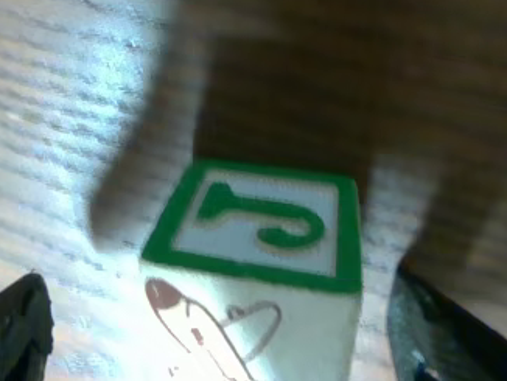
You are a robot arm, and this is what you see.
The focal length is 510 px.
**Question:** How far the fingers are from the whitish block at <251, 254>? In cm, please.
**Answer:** 3 centimetres.

